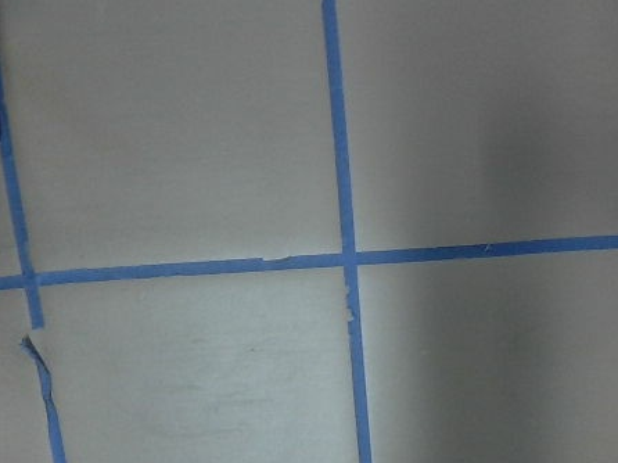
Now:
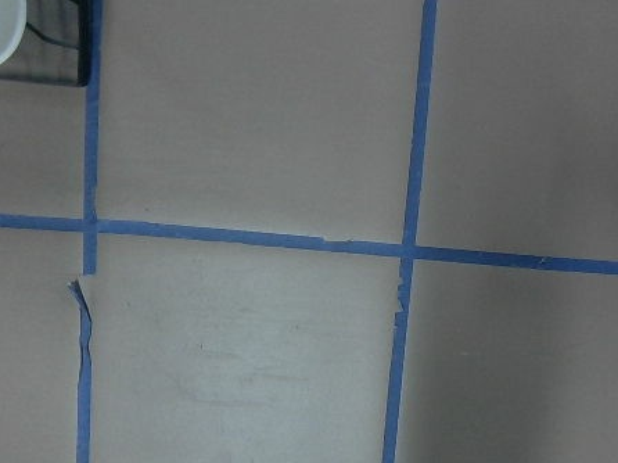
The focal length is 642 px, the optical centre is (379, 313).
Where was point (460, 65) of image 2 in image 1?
[372, 60]
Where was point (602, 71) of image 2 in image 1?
[519, 43]
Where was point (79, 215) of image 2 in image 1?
[17, 271]
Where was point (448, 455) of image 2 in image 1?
[423, 454]
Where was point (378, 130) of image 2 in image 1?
[300, 141]
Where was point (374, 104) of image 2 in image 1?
[291, 114]
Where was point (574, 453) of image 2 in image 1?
[549, 435]
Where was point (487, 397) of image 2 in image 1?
[453, 391]
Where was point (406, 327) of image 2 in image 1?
[361, 335]
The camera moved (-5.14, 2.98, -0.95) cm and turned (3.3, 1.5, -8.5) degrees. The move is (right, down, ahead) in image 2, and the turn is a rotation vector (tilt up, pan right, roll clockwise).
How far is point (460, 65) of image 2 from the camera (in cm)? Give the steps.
In image 1: (372, 60)
Lens distortion: small
With the camera's turn undone = (372, 60) rotated by (-3.3, -1.5, 8.5) degrees = (390, 102)
Shift in x = 390 − 460 = -70 px
Pixels from centre = 390 − 379 = 11 px
Depth = (focal length × move right − pixels from centre × move ahead) ÷ shift = (642 × (-5.14) − 11 × (-0.95)) ÷ (-70) = (-3299.88 − (-10.45)) ÷ (-70) = -3289.43 ÷ (-70) = 47.0 cm
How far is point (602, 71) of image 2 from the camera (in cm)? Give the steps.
In image 1: (519, 43)
Lens distortion: small
With the camera's turn undone = (519, 43) rotated by (-3.3, -1.5, 8.5) degrees = (533, 108)
Shift in x = 533 − 602 = -69 px
Pixels from centre = 533 − 379 = 154 px
Depth = (focal length × move right − pixels from centre × move ahead) ÷ shift = (642 × (-5.14) − 154 × (-0.95)) ÷ (-69) = (-3299.88 − (-146.3)) ÷ (-69) = -3153.58 ÷ (-69) = 45.7 cm
